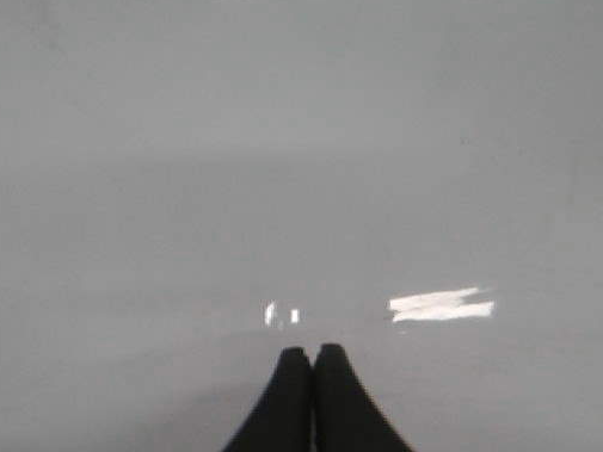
From pixel x=237, y=41, how far is pixel x=595, y=354, in cm?
13.2 cm
Between pixel x=237, y=41 and pixel x=331, y=403, what's closest to the camera?
pixel x=331, y=403
What's the distance to pixel x=361, y=336 from the camera position, in cm?
16.5 cm
how far is pixel x=308, y=372 from pixel x=211, y=344 in real life
(in cm)
7.2 cm
How far away from the viewer does pixel x=211, y=344 sit, in cm?
16.7 cm
Find the depth of pixel x=585, y=79. (in cm)
16.4 cm
Which has the larger depth value, pixel x=308, y=372 or pixel x=595, y=354?
pixel x=595, y=354
